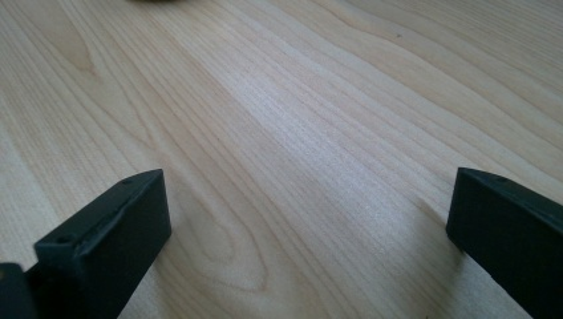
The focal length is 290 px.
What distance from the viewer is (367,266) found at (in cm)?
9.6

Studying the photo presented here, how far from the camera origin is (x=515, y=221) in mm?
63

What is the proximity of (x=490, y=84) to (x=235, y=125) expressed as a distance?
4.52 inches

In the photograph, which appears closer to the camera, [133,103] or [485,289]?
[485,289]

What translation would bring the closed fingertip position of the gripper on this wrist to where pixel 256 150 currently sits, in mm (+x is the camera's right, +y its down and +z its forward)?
(-19, -10, 5)

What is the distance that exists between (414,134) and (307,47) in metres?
0.07

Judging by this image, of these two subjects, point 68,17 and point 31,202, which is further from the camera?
point 68,17

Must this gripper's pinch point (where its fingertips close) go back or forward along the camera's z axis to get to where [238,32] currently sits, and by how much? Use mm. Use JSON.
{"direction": "forward", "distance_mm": 36}

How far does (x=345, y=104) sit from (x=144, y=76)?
95 millimetres

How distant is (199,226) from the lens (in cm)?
10.5

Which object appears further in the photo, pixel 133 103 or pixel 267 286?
pixel 133 103

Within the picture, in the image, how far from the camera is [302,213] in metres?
0.10

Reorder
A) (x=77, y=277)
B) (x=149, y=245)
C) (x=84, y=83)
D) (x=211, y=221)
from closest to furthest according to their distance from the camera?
(x=77, y=277), (x=149, y=245), (x=211, y=221), (x=84, y=83)

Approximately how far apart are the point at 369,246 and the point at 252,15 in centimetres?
12.9

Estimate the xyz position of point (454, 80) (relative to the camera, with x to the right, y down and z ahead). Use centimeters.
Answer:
(7.8, -3.6, 12.9)

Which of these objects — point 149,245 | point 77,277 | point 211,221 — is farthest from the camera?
point 211,221

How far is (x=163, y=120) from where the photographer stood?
126 millimetres

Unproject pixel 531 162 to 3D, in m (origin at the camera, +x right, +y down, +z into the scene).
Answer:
(0.097, 0.001, 0.111)

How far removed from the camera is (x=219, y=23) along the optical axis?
0.500 ft

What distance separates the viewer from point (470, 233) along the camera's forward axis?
7.7cm

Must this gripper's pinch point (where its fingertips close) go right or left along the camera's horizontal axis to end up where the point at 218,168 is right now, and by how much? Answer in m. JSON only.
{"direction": "left", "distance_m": 0.034}

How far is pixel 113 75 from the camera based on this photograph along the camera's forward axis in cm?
13.7

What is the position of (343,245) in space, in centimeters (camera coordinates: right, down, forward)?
(2.1, 3.0, 9.9)

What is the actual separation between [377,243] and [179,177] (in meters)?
0.08

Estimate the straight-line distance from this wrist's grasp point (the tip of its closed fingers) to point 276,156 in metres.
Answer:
0.01

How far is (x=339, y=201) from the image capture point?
4.18 inches
